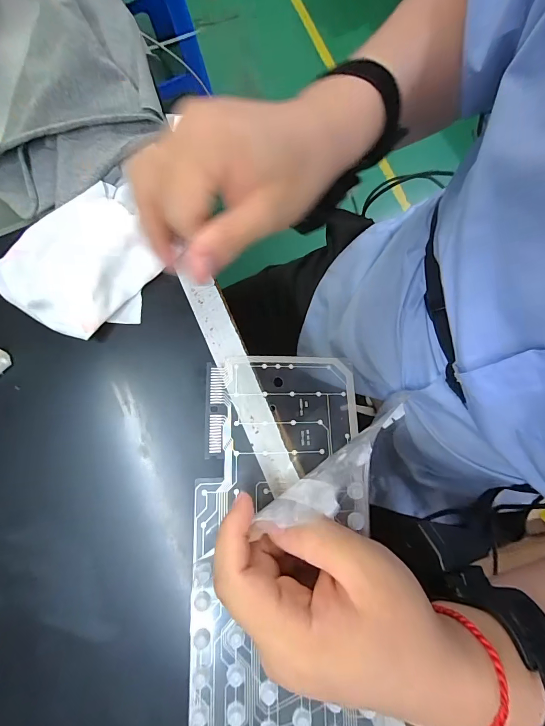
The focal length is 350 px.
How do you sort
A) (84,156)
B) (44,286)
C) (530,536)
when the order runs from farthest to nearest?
(530,536) → (84,156) → (44,286)

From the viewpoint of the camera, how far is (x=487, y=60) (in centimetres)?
21.6

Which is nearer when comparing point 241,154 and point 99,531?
point 241,154

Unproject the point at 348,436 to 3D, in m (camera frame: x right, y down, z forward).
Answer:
(0.052, 0.047, 0.248)

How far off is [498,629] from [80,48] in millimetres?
472

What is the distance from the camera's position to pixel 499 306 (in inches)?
8.65

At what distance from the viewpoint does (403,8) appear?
244 mm

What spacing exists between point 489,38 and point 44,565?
1.432ft

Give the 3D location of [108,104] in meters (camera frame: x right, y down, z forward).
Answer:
(-0.125, -0.199, 0.246)

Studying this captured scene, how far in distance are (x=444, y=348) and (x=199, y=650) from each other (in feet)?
0.940

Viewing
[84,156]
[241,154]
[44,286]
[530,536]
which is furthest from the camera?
[530,536]

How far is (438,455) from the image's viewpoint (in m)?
0.360

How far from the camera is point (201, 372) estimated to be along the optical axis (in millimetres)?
240

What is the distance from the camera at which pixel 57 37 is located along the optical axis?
0.235m

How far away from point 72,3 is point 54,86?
69mm

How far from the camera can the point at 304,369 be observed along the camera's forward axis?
24.8cm

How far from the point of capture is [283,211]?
0.182 meters

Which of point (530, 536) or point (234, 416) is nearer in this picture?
point (234, 416)

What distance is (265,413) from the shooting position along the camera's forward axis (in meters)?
0.239

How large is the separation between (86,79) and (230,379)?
248 mm

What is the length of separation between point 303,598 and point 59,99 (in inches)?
13.90

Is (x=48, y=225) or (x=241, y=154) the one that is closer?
(x=241, y=154)

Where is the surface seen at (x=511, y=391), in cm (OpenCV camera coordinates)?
(16.2, 1.6, 24.5)
